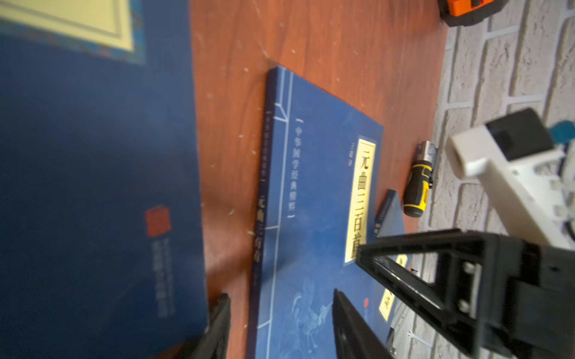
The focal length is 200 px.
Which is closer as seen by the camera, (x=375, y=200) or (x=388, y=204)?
(x=375, y=200)

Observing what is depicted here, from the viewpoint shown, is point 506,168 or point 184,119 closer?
point 184,119

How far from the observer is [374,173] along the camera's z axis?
0.190 m

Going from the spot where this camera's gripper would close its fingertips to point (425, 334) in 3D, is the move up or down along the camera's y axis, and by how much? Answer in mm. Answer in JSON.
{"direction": "down", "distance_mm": 304}

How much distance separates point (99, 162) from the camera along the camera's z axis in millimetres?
52

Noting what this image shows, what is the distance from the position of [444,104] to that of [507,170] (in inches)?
16.10

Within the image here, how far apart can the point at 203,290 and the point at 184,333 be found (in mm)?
13

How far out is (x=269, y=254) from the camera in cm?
10.3

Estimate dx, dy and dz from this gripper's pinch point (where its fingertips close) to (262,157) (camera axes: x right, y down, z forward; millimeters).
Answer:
(-11, -62, 2)

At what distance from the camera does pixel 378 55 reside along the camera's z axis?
17.9cm

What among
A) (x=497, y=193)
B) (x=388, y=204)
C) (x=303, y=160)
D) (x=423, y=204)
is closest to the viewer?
(x=303, y=160)

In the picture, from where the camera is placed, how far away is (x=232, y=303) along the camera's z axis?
96mm

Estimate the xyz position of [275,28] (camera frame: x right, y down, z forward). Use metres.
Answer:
(-0.004, -0.068, 0.095)

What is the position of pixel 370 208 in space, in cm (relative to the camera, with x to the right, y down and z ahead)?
(8.1, 2.2, 19.0)

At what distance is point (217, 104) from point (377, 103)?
16.4cm

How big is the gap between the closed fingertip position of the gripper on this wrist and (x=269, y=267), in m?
0.015

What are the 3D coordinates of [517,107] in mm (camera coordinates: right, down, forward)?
(438, -134, 376)

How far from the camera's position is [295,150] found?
0.352 feet

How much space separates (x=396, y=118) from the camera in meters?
0.233

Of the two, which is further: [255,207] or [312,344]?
[312,344]

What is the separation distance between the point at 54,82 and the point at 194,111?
0.031 meters

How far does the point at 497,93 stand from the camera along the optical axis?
1.281 feet

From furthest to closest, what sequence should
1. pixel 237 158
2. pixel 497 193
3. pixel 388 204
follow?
1. pixel 388 204
2. pixel 497 193
3. pixel 237 158

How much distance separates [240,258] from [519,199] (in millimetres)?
170

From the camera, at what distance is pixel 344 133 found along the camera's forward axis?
144mm

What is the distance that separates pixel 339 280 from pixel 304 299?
0.045 metres

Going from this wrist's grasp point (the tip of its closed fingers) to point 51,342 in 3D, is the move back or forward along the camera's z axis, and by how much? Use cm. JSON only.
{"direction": "back", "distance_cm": 4.6}
